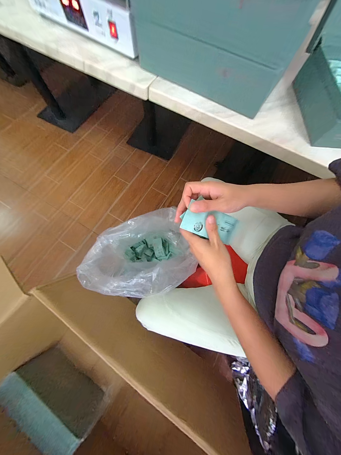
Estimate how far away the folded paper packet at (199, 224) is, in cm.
28.4
